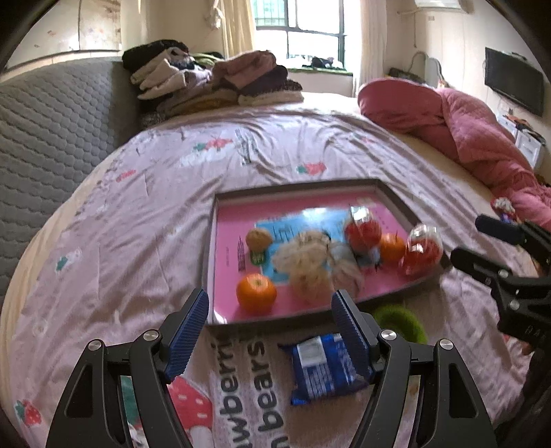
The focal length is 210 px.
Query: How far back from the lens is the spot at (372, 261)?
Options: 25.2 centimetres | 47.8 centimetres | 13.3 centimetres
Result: 25.2 centimetres
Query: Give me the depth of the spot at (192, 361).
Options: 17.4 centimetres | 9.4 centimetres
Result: 17.4 centimetres
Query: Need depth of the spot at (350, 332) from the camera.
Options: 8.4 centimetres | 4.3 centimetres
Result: 8.4 centimetres
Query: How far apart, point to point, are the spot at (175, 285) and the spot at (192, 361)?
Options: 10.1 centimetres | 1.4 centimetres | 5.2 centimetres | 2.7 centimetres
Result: 10.1 centimetres
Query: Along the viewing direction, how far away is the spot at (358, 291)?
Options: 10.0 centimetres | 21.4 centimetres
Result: 21.4 centimetres
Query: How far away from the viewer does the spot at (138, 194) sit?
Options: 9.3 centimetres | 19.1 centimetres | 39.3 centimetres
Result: 39.3 centimetres
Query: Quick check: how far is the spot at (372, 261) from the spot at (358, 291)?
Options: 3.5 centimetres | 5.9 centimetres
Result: 5.9 centimetres
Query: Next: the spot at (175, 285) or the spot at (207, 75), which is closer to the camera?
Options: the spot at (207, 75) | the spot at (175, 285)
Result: the spot at (175, 285)
